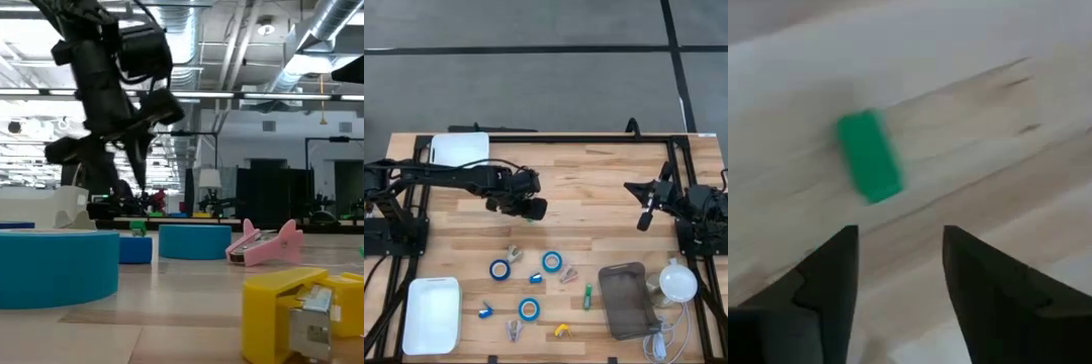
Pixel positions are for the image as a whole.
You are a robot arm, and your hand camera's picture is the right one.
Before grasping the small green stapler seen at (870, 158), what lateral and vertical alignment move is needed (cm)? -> 1.1 left and 1.6 up
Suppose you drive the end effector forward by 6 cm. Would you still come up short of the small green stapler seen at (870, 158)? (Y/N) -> N
